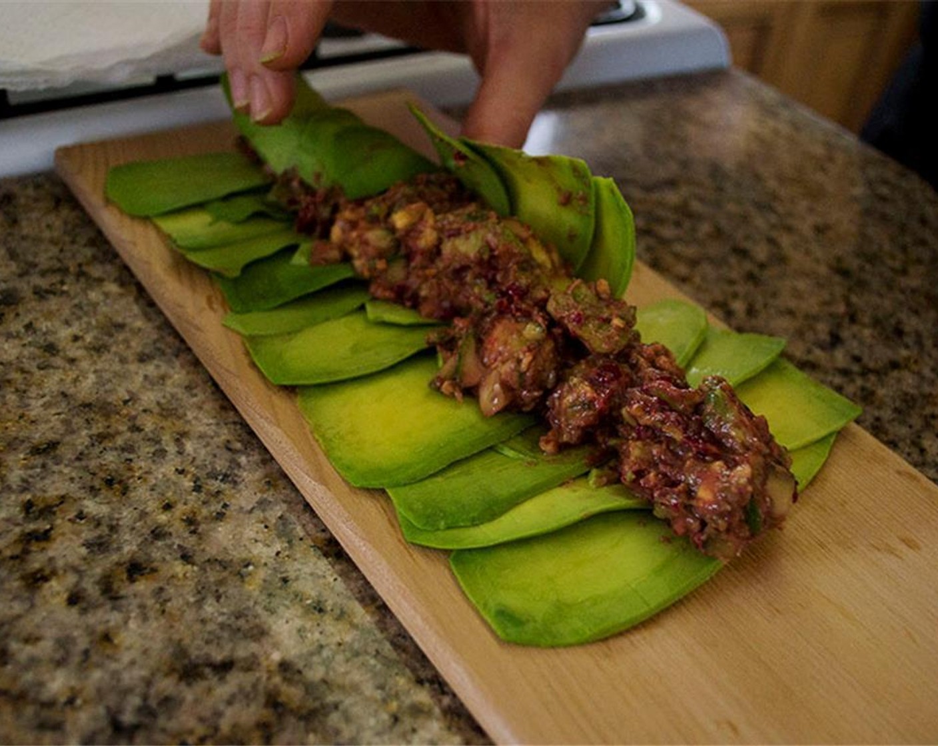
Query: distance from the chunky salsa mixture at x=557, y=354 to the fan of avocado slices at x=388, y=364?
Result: ~5 cm
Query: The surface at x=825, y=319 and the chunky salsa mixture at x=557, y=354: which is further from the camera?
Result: the surface at x=825, y=319
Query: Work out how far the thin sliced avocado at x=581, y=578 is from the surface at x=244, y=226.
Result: ~18 cm
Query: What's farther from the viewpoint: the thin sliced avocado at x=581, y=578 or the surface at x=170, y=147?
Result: the surface at x=170, y=147
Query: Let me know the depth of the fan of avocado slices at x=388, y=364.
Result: ~44 cm
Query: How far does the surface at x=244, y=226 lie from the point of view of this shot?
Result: ~50 cm
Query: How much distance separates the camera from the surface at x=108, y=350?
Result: ~46 cm
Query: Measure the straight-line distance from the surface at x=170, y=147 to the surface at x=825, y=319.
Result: ~23 cm
